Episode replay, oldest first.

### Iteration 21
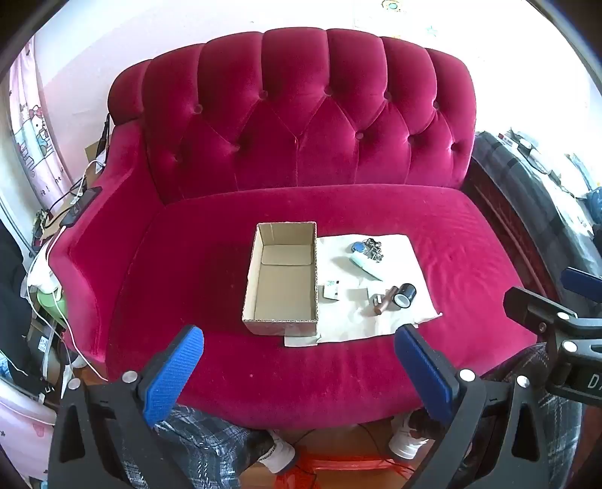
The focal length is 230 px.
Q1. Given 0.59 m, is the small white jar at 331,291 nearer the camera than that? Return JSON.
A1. {"estimate": true}


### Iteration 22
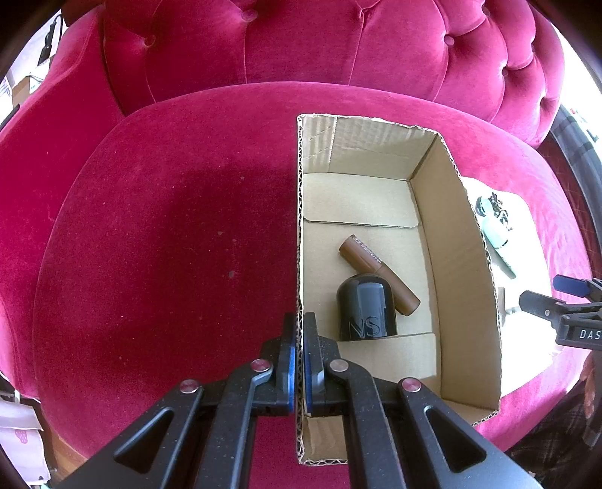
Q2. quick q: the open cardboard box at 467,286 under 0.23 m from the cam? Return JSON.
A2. {"estimate": true}

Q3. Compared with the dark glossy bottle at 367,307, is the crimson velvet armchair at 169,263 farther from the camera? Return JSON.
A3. {"estimate": true}

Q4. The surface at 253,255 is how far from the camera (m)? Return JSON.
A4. {"estimate_m": 0.181}


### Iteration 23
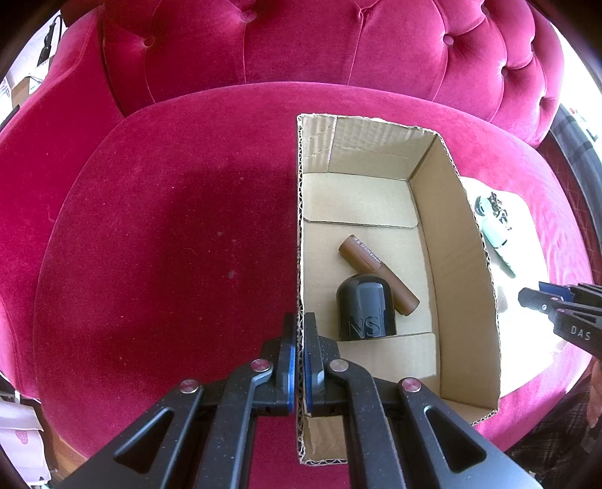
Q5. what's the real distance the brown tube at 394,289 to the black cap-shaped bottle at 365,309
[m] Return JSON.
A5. {"estimate_m": 0.036}

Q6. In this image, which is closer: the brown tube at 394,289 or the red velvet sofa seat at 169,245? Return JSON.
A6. {"estimate": "brown tube"}

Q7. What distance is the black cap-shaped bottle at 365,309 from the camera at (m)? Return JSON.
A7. {"estimate_m": 0.133}

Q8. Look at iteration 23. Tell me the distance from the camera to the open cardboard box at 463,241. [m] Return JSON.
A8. {"estimate_m": 0.132}


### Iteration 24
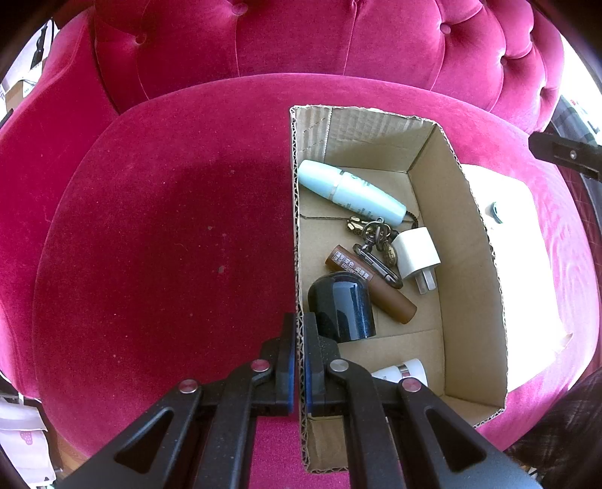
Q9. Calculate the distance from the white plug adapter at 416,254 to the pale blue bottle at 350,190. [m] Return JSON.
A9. {"estimate_m": 0.068}

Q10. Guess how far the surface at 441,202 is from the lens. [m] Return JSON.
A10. {"estimate_m": 0.152}

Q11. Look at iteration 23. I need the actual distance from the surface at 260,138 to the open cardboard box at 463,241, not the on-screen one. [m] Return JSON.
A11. {"estimate_m": 0.226}

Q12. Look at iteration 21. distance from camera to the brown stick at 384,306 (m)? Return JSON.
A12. {"estimate_m": 0.402}

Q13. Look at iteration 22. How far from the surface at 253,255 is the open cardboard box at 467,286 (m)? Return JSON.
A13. {"estimate_m": 0.160}

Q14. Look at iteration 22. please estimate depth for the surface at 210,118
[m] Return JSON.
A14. {"estimate_m": 0.258}

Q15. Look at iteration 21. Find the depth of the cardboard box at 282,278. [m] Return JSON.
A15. {"estimate_m": 0.462}

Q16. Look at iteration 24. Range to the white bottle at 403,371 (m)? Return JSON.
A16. {"estimate_m": 0.128}

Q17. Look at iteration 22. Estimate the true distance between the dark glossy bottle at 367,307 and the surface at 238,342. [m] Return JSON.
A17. {"estimate_m": 0.091}

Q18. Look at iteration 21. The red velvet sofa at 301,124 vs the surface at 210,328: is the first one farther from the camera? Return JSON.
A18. {"estimate": true}

